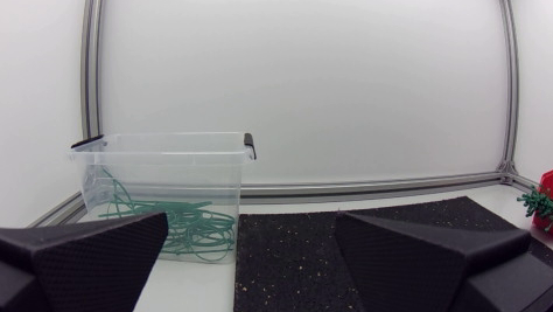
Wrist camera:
Camera distance of the spot at (205, 127)?
(A) 12.6 centimetres
(B) 132.6 centimetres
(C) 60.5 centimetres
(D) 27.6 centimetres
C
Camera distance of the spot at (428, 236)?
(A) 5.6 centimetres
(B) 3.6 centimetres
A
Camera distance of the spot at (328, 302)?
(A) 40.9 centimetres
(B) 28.0 centimetres
(C) 19.2 centimetres
B
Camera distance of the spot at (385, 206)?
(A) 59.4 centimetres
(B) 31.2 centimetres
(C) 8.6 centimetres
(D) 16.4 centimetres
A
